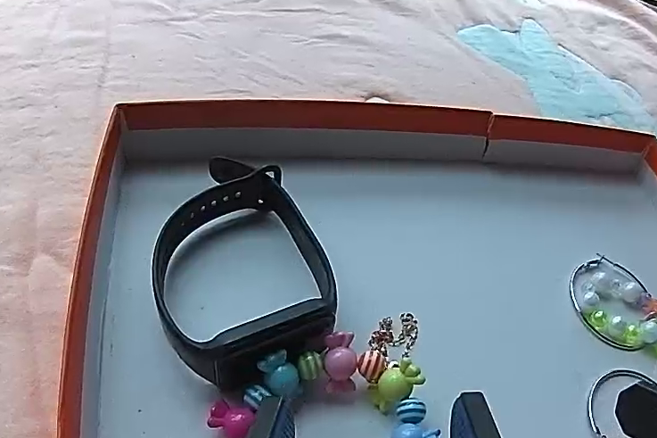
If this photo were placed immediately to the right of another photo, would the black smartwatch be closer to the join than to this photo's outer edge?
yes
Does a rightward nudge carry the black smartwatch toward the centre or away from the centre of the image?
toward the centre
